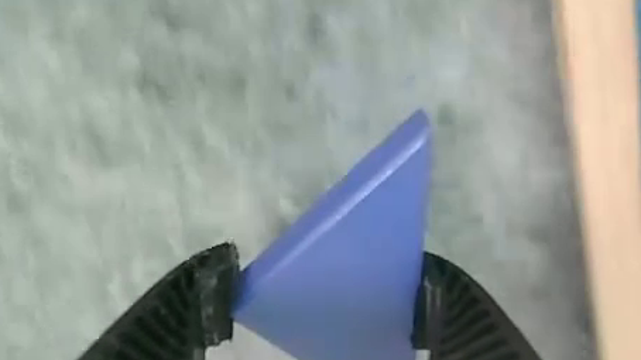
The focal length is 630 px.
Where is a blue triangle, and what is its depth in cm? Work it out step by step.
Position in the image: (329, 292)
Endpoints: (260, 256), (420, 268)
Apparent span = sqrt((420 - 260)^2 + (268 - 256)^2) = 160 px
True span ≈ 3.0 cm
Depth = focal length * true span / apparent span = 630 * 3.0 / 160 = 11.8 cm
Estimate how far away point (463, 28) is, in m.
0.111
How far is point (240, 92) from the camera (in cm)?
12.3
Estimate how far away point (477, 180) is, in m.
0.128
